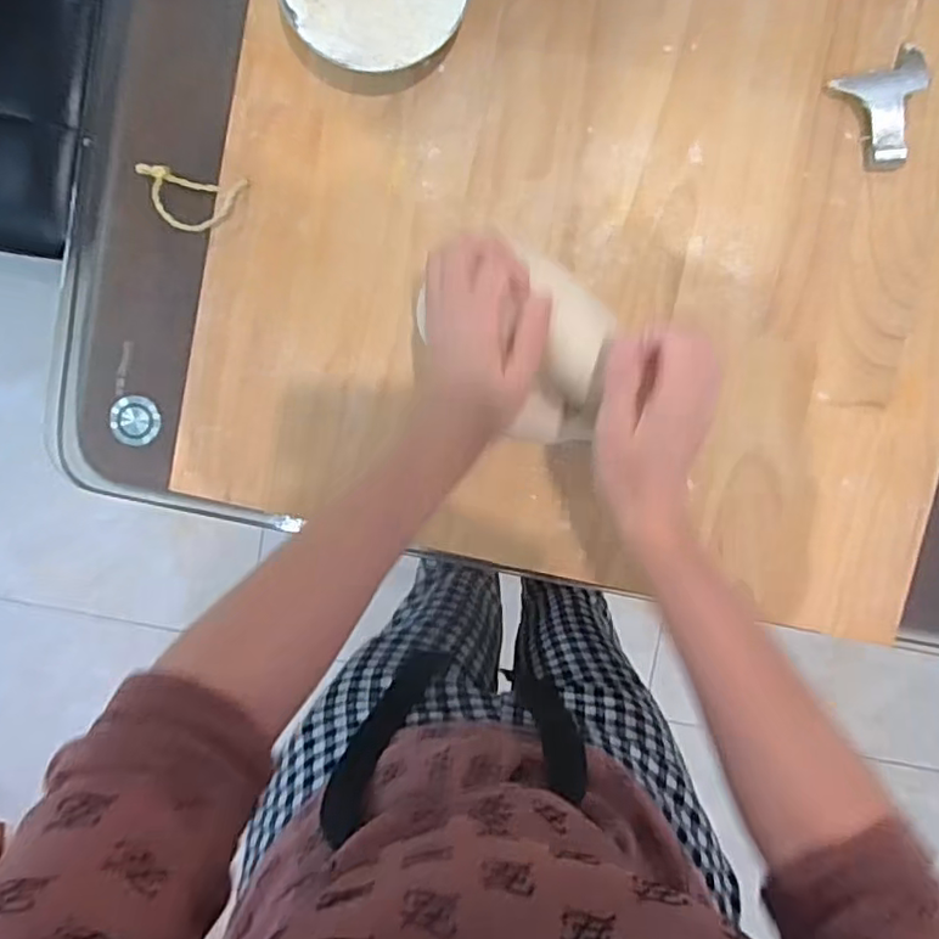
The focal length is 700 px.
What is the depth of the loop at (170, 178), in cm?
56.7
